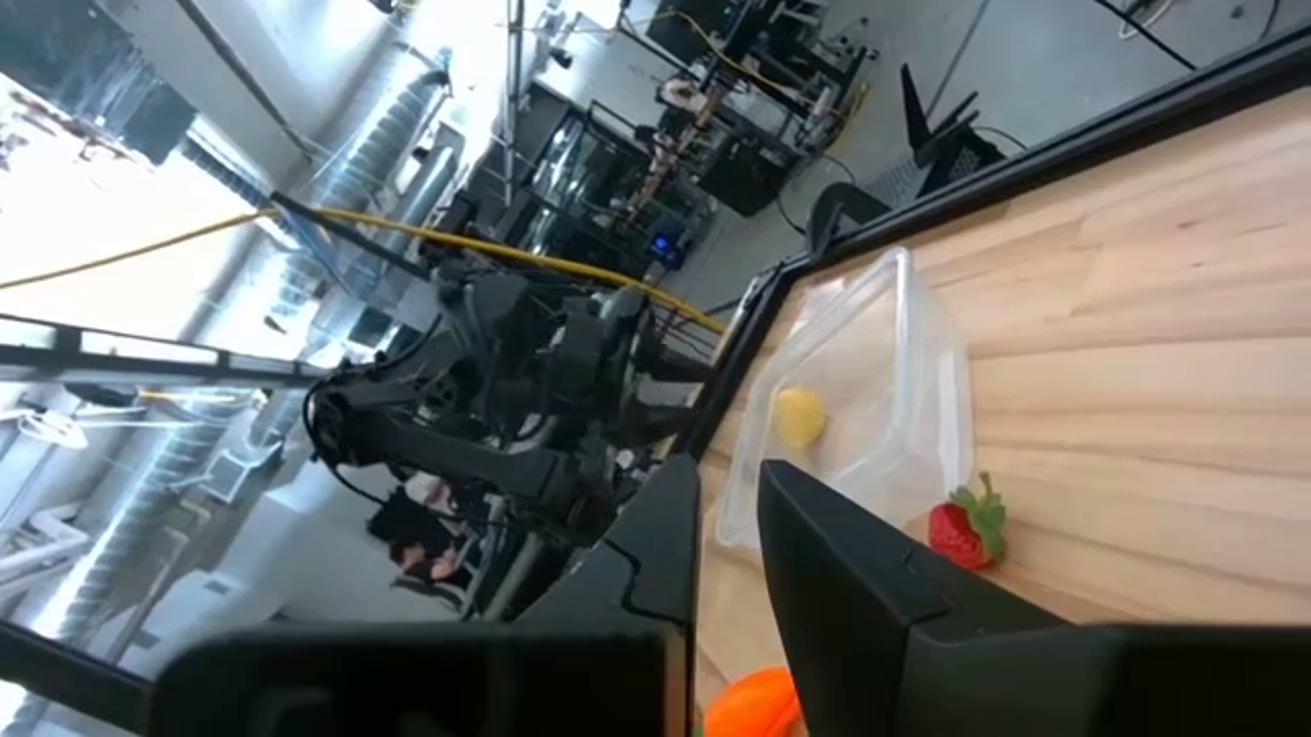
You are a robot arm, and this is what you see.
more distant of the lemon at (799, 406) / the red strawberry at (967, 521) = the lemon
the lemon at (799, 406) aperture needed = 43 millimeters
